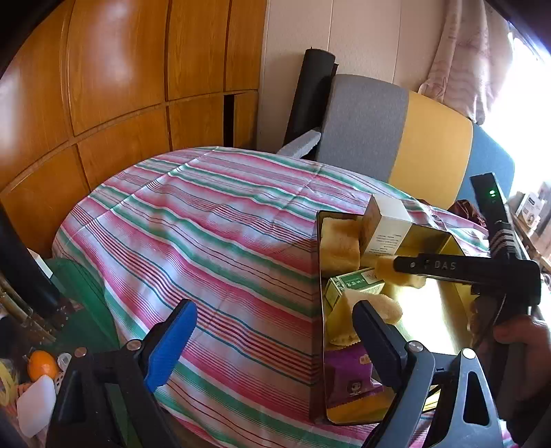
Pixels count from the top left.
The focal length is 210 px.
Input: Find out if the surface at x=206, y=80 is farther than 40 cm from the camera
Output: Yep
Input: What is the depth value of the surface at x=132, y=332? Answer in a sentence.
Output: It's about 18.4 cm away.
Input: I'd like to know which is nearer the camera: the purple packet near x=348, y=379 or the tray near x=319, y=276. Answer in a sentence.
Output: The purple packet is in front.
